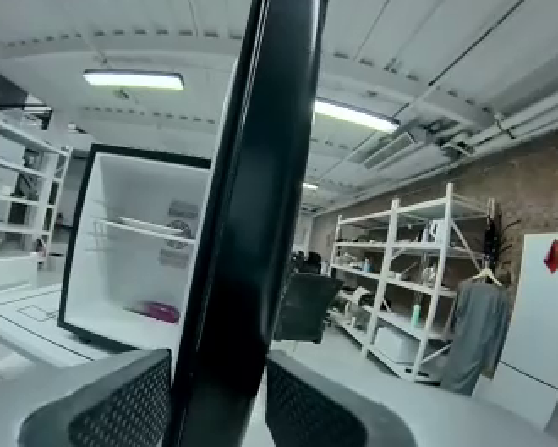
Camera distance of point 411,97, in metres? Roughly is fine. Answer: about 2.26 metres
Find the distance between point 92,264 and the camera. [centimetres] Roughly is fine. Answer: about 54 centimetres
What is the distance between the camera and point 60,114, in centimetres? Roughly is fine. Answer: about 311 centimetres
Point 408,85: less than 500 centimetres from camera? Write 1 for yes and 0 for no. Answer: 1
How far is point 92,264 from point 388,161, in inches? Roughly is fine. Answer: about 148 inches
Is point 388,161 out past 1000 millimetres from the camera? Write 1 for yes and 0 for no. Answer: 1
